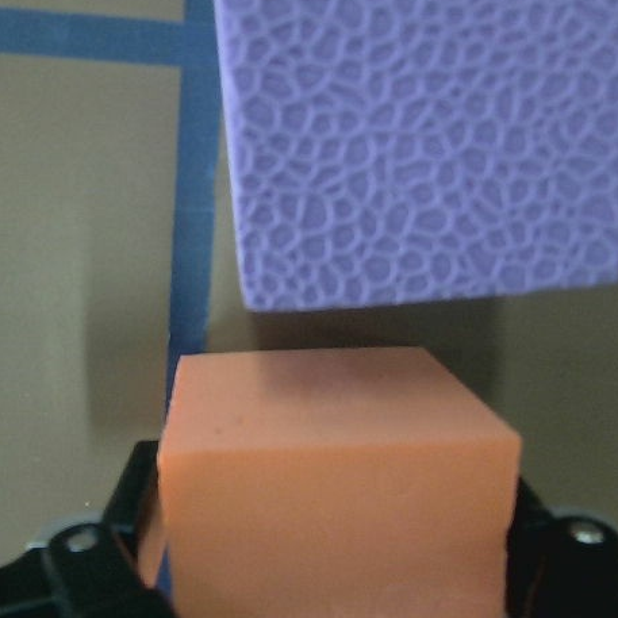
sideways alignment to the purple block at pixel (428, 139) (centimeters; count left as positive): -1.3
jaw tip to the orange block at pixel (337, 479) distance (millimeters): 49
